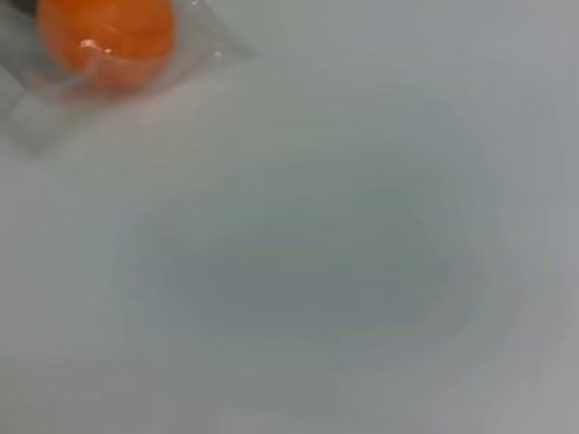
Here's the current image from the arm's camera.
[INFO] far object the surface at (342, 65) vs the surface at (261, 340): The surface at (342, 65).
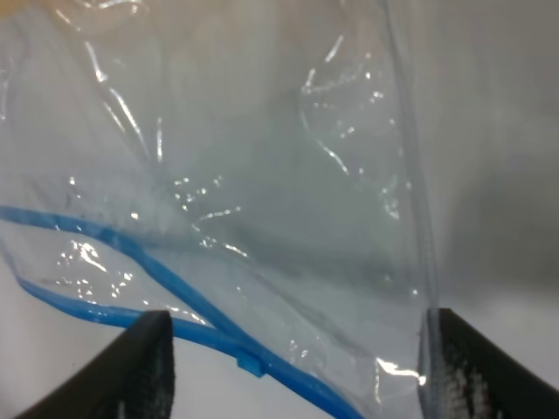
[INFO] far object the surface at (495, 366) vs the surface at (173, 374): The surface at (173, 374).
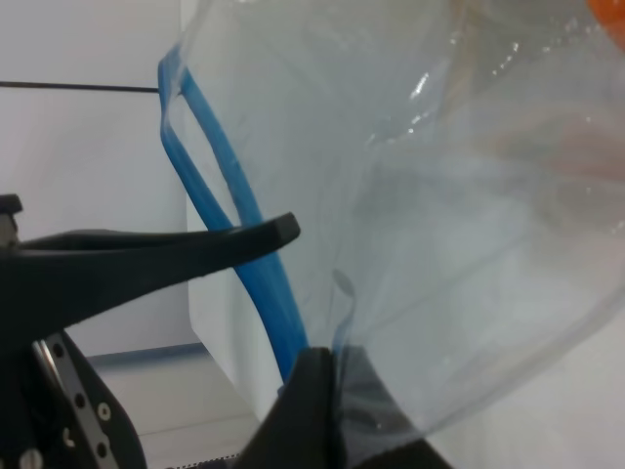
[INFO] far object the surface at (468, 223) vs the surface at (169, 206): The surface at (169, 206).
